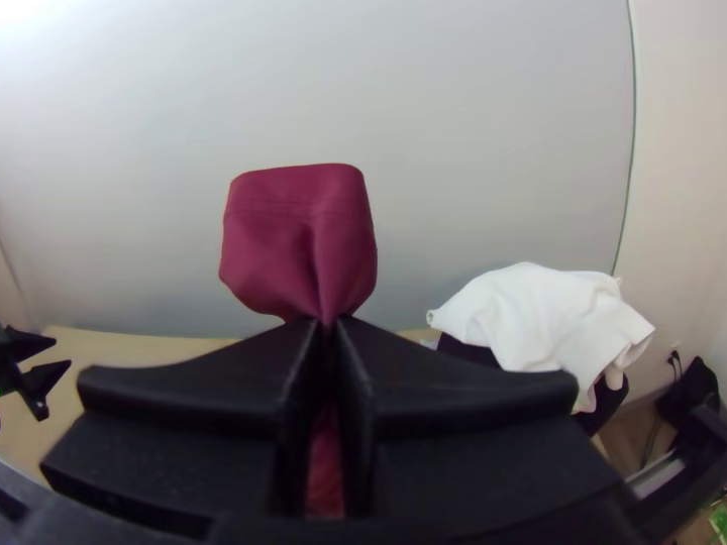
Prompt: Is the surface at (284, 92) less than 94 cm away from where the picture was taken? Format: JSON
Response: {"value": true}

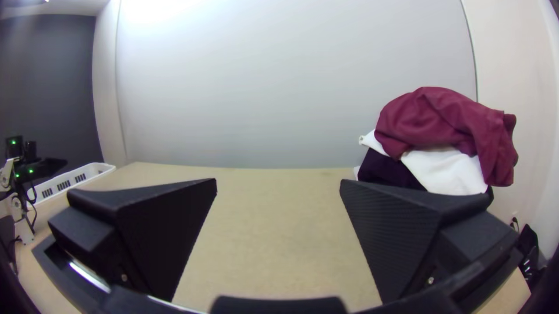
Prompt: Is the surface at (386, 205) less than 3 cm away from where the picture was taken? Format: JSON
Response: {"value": false}

